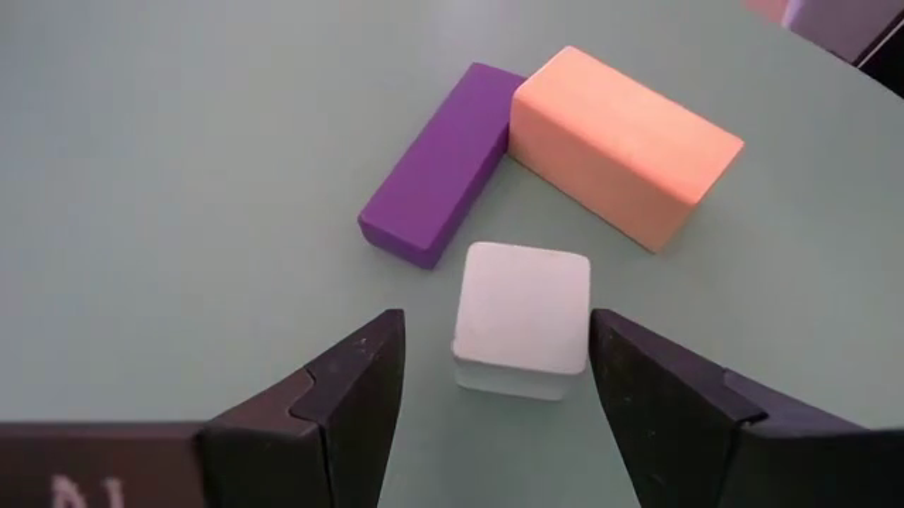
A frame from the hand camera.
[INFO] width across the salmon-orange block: 0.037 m.
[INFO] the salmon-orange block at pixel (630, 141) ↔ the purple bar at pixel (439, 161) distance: 0.055 m.
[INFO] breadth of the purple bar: 0.026 m.
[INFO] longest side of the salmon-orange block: 0.058 m.
